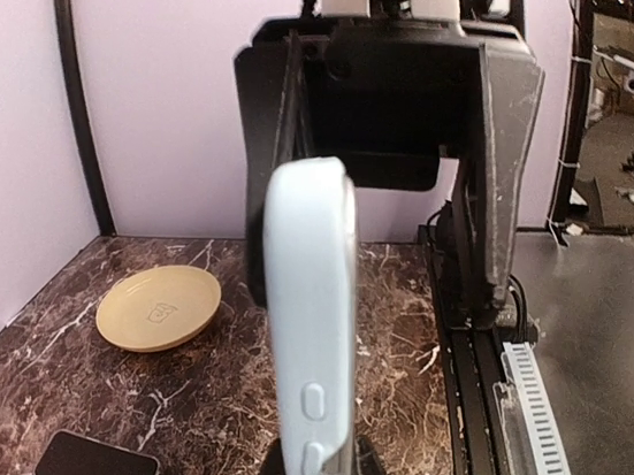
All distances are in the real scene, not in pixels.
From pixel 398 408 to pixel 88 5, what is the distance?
3.025ft

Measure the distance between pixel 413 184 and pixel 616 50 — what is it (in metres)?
0.685

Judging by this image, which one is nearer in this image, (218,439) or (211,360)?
(218,439)

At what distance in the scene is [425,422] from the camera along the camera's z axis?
0.386 m

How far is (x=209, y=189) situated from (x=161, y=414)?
20.05 inches

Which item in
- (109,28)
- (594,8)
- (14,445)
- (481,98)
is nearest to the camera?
(481,98)

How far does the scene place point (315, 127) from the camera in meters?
0.144

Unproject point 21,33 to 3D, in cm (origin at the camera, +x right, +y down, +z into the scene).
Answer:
(-56.9, -39.7, 54.2)

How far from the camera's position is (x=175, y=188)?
81.9 cm

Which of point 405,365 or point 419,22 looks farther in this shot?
point 405,365

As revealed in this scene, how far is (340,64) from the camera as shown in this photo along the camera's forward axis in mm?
121

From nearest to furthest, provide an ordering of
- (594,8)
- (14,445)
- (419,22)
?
(419,22), (14,445), (594,8)

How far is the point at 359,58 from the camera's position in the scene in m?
0.117

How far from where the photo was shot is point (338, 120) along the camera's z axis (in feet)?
0.461

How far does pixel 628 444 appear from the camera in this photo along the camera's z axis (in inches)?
11.98

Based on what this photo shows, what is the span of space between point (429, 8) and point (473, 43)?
0.084ft

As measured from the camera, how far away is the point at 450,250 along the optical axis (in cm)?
52.2

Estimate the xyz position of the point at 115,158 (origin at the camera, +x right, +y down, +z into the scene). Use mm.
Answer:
(-456, -181, 805)

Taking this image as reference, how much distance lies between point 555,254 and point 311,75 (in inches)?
27.51

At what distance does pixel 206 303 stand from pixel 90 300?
0.229 meters

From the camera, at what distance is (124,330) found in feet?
1.703

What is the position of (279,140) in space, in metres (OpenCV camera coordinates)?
(-0.010, -0.026, 0.105)

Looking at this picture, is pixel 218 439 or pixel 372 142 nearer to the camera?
pixel 372 142
